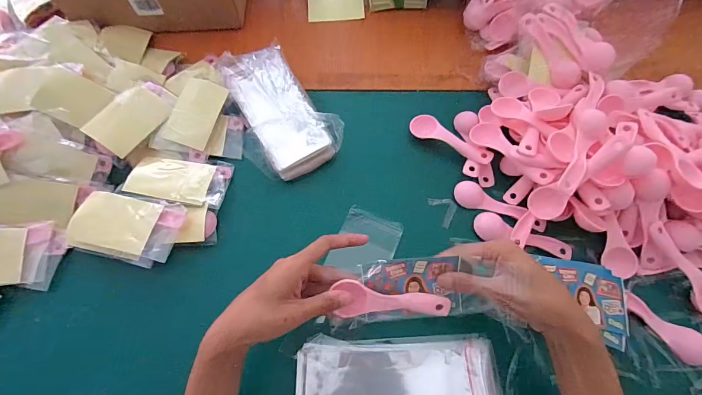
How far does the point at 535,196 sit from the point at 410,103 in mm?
211

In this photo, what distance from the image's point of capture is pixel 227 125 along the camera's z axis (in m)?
0.462

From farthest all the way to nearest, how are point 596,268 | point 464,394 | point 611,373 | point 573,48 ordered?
1. point 573,48
2. point 596,268
3. point 464,394
4. point 611,373

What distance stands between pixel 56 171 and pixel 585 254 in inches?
24.71

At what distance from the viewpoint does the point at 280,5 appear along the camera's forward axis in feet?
1.863

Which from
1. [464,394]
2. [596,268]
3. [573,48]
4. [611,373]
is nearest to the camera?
[611,373]

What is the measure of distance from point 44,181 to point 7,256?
90 millimetres

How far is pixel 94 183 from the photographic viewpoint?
1.374ft

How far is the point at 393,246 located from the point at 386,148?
0.137 meters

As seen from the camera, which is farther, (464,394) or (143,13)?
(143,13)

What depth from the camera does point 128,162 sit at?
0.430m

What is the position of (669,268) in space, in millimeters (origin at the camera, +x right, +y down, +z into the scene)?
(352, 79, 376)

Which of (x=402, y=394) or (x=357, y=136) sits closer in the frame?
(x=402, y=394)

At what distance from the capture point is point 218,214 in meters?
0.414

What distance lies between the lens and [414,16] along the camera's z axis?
55.4cm

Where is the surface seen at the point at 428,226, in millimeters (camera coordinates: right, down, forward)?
(95, 35, 417)

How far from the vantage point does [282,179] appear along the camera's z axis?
433 millimetres

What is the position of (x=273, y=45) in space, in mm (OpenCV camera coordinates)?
(-114, -223, 499)

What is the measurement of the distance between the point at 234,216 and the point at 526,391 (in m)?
0.370

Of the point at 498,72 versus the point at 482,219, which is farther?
the point at 498,72

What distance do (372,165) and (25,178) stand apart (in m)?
0.413

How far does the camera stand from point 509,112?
418 millimetres

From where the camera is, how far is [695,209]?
361 millimetres
